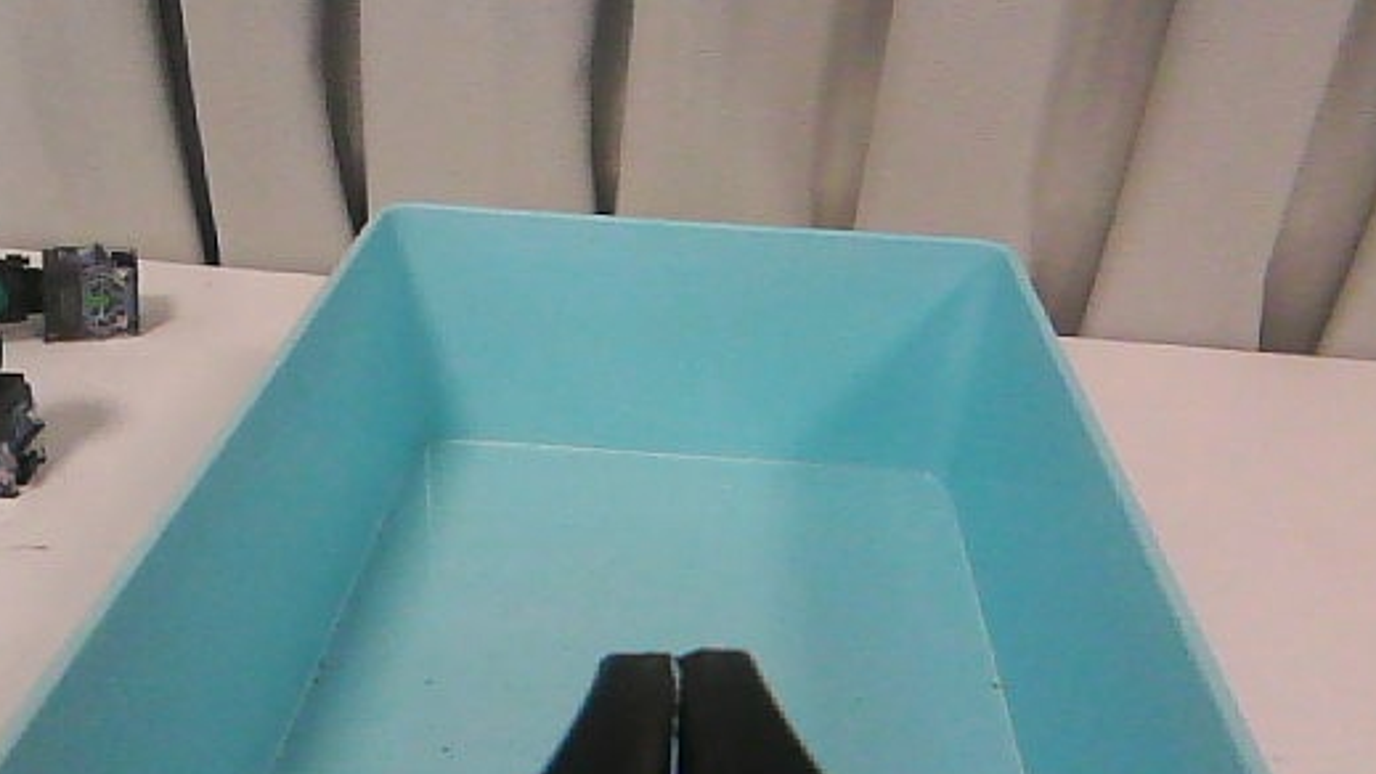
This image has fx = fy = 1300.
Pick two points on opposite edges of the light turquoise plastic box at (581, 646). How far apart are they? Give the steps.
Real span ≈ 23.6 cm
Edges: (64, 657), (1196, 635)
Span in the image = √((1196 - 64)² + (657 - 635)²) = 1132 px
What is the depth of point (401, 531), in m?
0.470
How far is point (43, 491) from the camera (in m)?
0.492
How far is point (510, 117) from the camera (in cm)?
61.4
